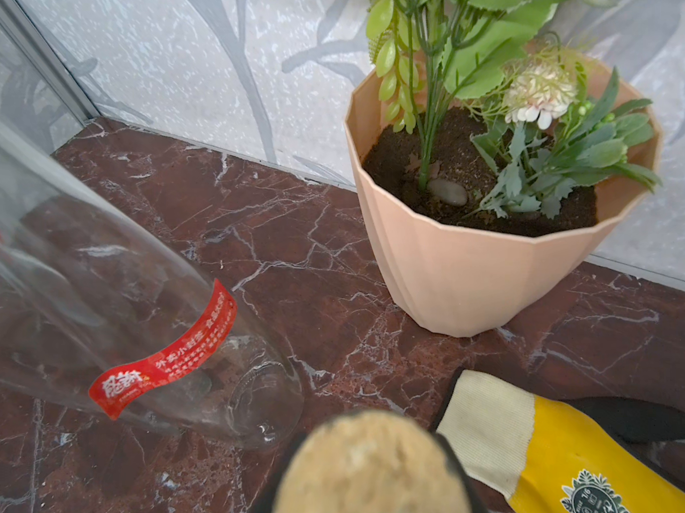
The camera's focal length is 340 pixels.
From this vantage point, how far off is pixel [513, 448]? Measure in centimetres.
25.3 centimetres.
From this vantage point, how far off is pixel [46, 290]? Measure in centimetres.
12.2 centimetres.
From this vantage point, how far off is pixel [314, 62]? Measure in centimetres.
37.3 centimetres.
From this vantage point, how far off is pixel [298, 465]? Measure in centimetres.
6.7 centimetres.
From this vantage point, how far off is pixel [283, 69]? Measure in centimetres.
39.9 centimetres.
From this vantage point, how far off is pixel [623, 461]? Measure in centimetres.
23.3 centimetres.
